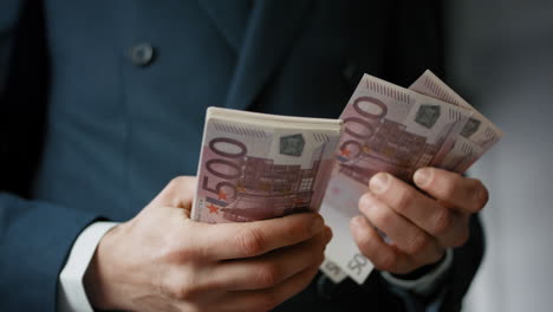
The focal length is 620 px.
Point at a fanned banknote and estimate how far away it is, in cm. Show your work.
Position in the image: (383, 148)
Edges: (324, 264), (418, 93)
Size in pixels = sqrt((418 - 324)^2 + (264 - 93)^2) = 195 px
Actual size ≈ 12.3 cm
Distance from the camera = focal length * actual size / size in pixels = 620 * 12.3 / 195 = 39.1 cm
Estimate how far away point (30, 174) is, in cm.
51.2
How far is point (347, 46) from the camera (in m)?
0.467
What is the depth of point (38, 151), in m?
0.506
